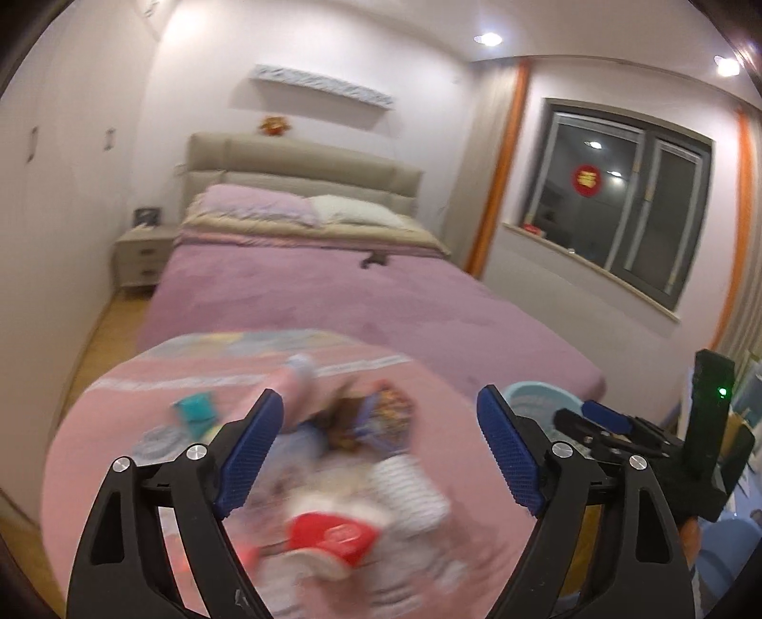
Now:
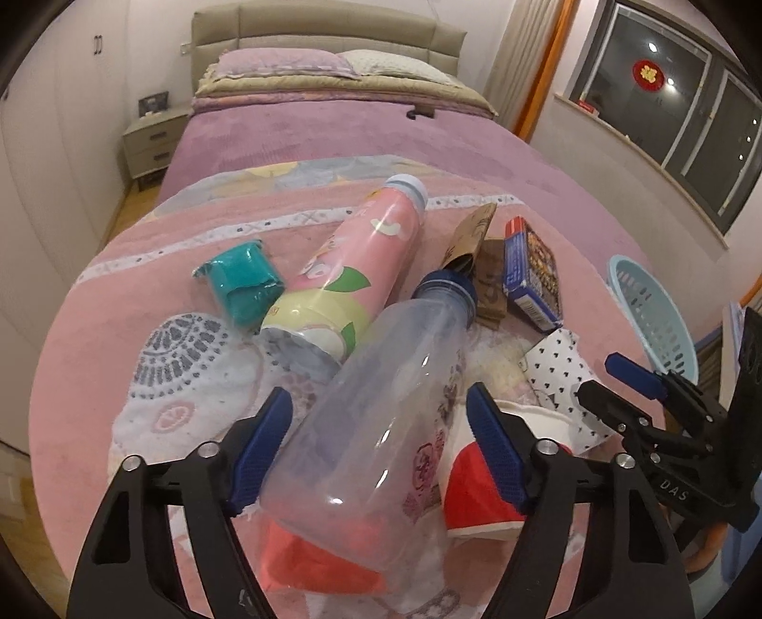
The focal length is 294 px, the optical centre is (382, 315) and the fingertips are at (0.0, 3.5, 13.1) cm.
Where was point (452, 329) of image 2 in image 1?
[302, 459]
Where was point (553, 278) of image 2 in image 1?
[404, 420]
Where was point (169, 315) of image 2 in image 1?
[154, 426]
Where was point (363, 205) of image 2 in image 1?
[270, 377]
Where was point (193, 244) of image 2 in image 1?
[171, 386]
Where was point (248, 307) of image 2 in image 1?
[199, 430]
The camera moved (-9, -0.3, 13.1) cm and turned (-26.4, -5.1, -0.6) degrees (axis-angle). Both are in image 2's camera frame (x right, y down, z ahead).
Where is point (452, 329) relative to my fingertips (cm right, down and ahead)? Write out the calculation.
Match in image 1: (302, 459)
Lens distortion: too large to triangulate
Estimated depth ≈ 13.6 cm
Right of the camera = (x − centre x) × depth ÷ focal length = (452 − 382) × 13.6 ÷ 294 = 3.2 cm
Down from the camera = (y − centre y) × depth ÷ focal length = (329 − 315) × 13.6 ÷ 294 = 0.6 cm
From the fingertips = (right, down, depth) − fingertips = (3.2, 0.6, 13.6) − (0.0, 3.5, 13.1) = (3.2, -2.9, 0.5) cm
Would the fingertips close on that exact spot? no
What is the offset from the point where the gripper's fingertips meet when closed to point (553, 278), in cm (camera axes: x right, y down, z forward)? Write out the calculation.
Match in image 1: (404, 420)
Lens distortion: too large to triangulate
Estimated depth ≈ 21.6 cm
Right of the camera ≈ 14.5 cm
Down from the camera ≈ -3.1 cm
From the fingertips = (right, down, depth) − fingertips = (14.5, -3.1, 21.6) − (0.0, 3.5, 13.1) = (14.5, -6.6, 8.5) cm
Would the fingertips close on that exact spot? no
